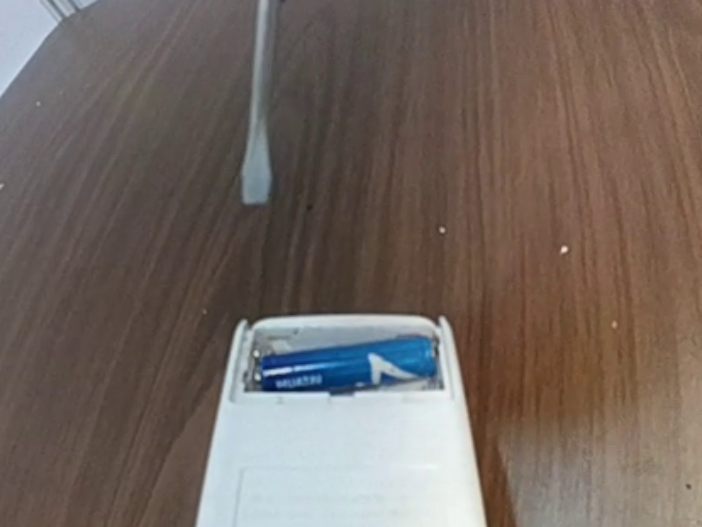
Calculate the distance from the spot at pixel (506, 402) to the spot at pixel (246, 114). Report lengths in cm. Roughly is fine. 20
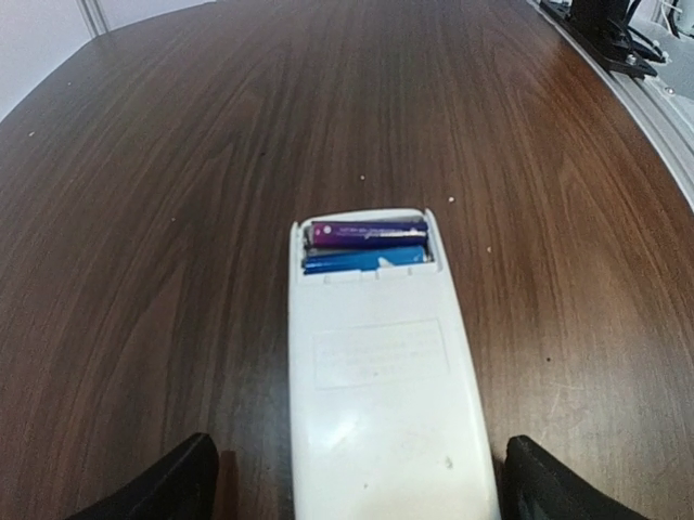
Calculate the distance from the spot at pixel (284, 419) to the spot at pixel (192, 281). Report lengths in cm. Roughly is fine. 7
